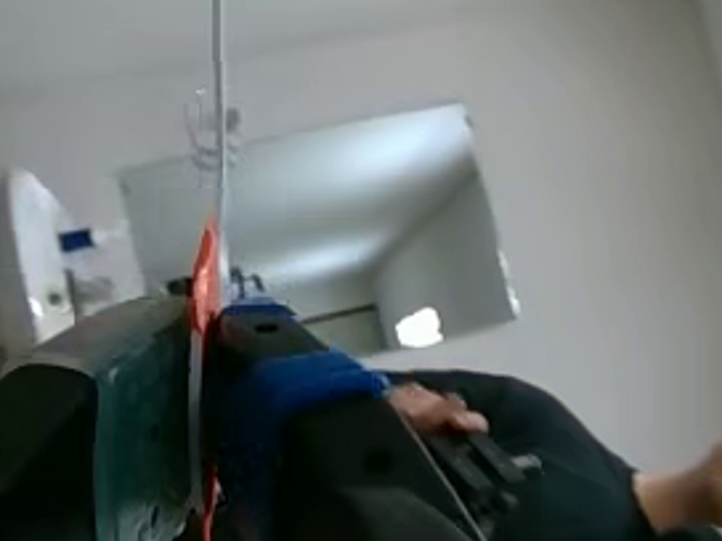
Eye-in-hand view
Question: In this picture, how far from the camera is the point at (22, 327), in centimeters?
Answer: Roughly 221.2 centimeters

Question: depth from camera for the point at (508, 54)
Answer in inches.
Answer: Roughly 102.9 inches

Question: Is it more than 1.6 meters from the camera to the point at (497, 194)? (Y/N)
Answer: Y

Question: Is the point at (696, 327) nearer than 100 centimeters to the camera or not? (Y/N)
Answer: N

